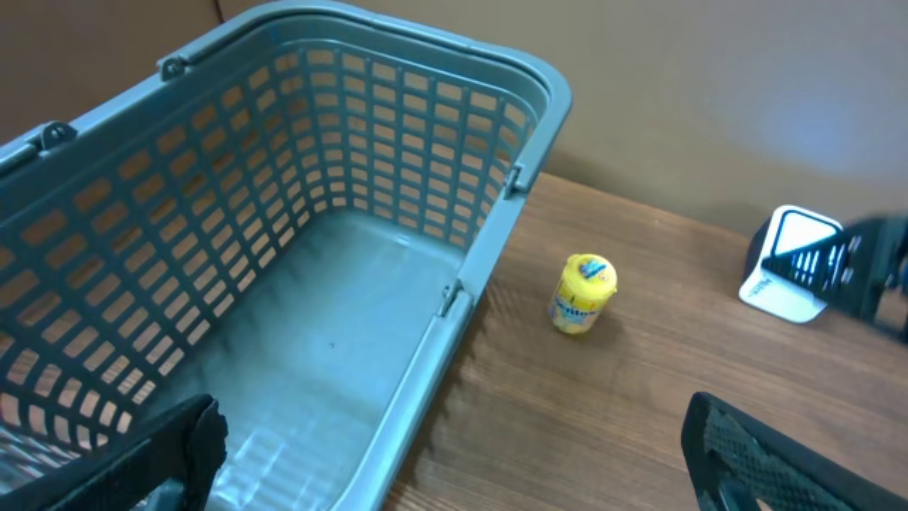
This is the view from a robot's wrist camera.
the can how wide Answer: around 5.2 cm
